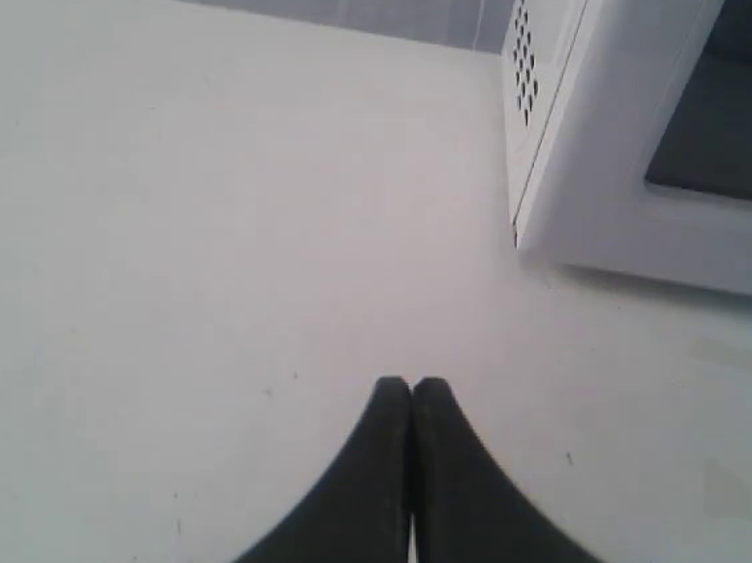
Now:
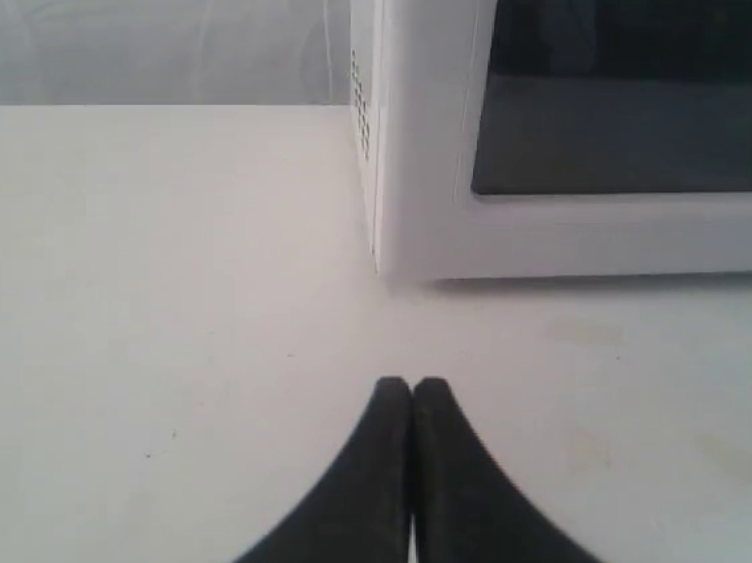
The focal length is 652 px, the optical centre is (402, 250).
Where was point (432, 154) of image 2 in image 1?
[616, 131]
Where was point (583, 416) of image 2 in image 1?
[726, 452]
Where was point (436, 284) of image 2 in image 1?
[572, 269]
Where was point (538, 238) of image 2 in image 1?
[707, 243]
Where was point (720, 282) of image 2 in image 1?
out of view
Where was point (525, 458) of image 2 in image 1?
[656, 486]
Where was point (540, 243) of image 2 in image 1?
[707, 249]
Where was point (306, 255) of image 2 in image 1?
[437, 210]
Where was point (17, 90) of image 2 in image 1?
out of view
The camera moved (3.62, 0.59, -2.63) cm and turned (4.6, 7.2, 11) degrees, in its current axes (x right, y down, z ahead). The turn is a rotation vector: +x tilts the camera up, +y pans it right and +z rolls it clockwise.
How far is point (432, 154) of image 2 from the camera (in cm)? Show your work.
In image 1: (616, 131)
Lens distortion: small
Corrected for the turn = (616, 131) rotated by (-4.6, -7.2, -11) degrees = (506, 158)
Shift in x = 506 - 432 = 74 px
Pixels from centre = 506 - 402 = 104 px
Depth = (focal length * move right - pixels from centre * move ahead) / shift = (652 * 3.62 - 104 * (-2.63)) / 74 = (2360.24 - (-273.52)) / 74 = 2633.76 / 74 = 35.6 cm
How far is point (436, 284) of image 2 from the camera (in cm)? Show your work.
In image 1: (572, 269)
Lens distortion: small
Corrected for the turn = (572, 269) rotated by (-4.6, -7.2, -11) degrees = (493, 296)
Shift in x = 493 - 436 = 57 px
Pixels from centre = 493 - 402 = 91 px
Depth = (focal length * move right - pixels from centre * move ahead) / shift = (652 * 3.62 - 91 * (-2.63)) / 57 = (2360.24 - (-239.33)) / 57 = 2599.57 / 57 = 45.6 cm
